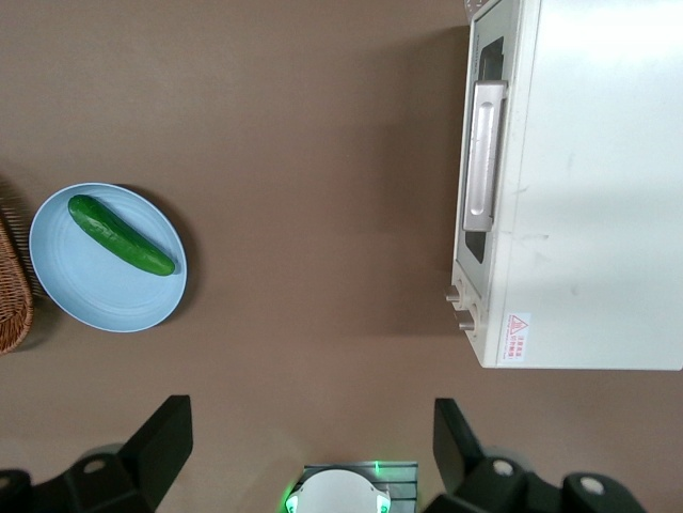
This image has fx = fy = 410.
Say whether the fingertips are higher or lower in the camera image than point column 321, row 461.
higher
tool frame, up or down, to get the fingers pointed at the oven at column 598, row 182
up
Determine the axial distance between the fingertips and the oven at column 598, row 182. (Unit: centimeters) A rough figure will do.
22
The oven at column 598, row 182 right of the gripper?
yep
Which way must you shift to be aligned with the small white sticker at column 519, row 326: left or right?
right
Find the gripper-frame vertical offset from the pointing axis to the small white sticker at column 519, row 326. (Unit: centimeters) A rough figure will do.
5 down
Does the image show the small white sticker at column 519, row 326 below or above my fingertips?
above
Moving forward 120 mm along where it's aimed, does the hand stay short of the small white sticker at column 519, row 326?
yep
